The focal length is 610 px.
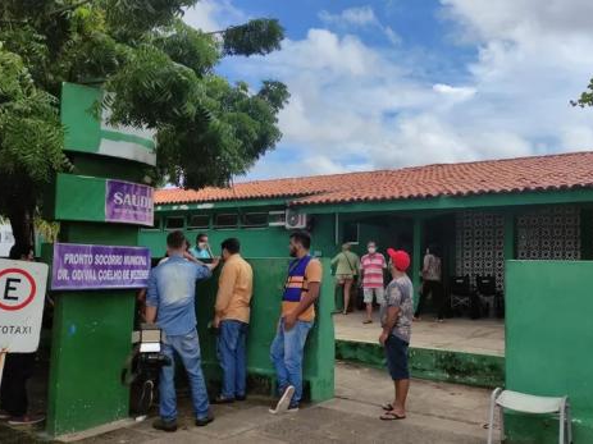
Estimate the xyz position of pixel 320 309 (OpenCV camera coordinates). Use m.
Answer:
(0.26, 0.91, 6.35)

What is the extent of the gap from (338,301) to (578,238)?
521 centimetres

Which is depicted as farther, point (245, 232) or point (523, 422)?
point (245, 232)

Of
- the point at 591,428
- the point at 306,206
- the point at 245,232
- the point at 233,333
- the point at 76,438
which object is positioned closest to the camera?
the point at 591,428

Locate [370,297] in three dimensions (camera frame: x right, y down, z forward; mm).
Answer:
(1384, 1406, 11259)

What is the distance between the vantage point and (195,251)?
933 centimetres

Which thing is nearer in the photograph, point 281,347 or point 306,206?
point 281,347

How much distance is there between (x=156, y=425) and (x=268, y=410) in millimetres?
1117

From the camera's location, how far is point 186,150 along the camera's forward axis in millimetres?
6544

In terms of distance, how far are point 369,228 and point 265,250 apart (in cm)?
285

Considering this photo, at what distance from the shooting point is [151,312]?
579cm

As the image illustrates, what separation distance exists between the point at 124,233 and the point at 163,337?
1.07 metres

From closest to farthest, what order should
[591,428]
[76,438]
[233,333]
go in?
[591,428] → [76,438] → [233,333]

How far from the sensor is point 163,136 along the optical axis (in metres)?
6.26

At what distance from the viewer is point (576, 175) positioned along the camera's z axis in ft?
36.1

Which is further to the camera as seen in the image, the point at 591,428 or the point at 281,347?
the point at 281,347

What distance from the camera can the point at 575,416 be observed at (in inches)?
181

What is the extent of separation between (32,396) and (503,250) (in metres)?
9.20

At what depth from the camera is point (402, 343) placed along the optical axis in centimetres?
571

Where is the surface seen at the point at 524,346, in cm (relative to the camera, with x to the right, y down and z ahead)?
(186, 101, 487)

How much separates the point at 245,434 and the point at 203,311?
210 cm

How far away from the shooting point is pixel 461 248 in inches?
532

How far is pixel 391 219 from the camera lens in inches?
581
